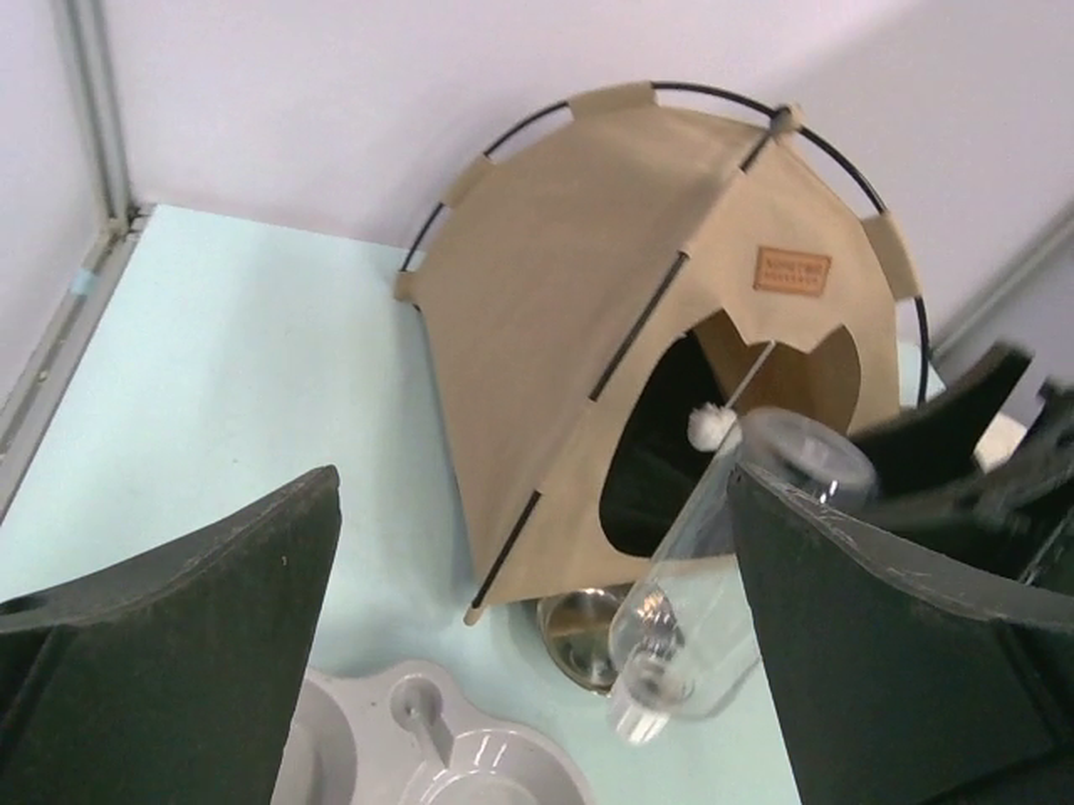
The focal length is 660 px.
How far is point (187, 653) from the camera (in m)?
0.085
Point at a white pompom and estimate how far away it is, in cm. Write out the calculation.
Pixel: (710, 423)
Opposite edges: (695, 448), (718, 407)
Size in pixels = √((718 - 695)² + (448 - 407)²) = 47 px
Actual size ≈ 4.0 cm
Distance from the camera = focal length · actual size / size in pixels = 660 · 4.0 / 47 = 56.2 cm
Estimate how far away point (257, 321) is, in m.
0.659
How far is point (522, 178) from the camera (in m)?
0.575
